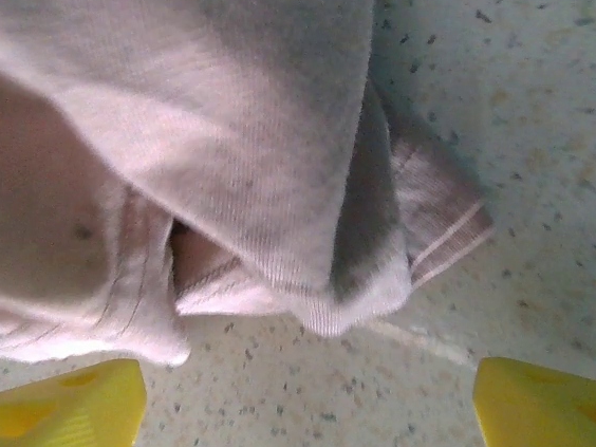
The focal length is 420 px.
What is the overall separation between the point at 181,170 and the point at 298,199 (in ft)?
0.070

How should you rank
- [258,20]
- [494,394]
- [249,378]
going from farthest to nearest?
[249,378], [494,394], [258,20]

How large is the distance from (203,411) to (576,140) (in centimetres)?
15.0

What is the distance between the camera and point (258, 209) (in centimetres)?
7.4

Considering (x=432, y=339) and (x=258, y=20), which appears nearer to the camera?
(x=258, y=20)

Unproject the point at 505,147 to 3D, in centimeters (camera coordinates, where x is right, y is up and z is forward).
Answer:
(5.0, 1.8, 9.9)

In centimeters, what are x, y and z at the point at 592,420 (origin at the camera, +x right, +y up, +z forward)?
(5.1, -3.4, 7.0)

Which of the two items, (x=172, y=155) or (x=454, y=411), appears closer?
(x=172, y=155)

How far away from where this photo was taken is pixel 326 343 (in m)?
0.130

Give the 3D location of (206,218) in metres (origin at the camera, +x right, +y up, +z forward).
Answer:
(-0.017, 0.001, 0.076)

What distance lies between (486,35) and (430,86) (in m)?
0.016

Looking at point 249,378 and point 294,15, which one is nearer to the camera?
point 294,15

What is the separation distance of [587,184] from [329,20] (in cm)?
7.2

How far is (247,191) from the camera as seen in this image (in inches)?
2.85

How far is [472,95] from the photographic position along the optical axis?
0.099m

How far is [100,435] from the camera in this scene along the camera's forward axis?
3.02 inches

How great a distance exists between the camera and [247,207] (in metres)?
0.074

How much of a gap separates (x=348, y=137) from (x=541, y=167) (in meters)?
0.055

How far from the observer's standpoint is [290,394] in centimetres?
14.0

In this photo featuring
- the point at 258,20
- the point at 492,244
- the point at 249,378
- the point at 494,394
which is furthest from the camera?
the point at 249,378

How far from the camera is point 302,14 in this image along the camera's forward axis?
61 millimetres

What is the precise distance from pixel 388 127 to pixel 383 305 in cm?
4.5

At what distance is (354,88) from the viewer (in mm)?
69
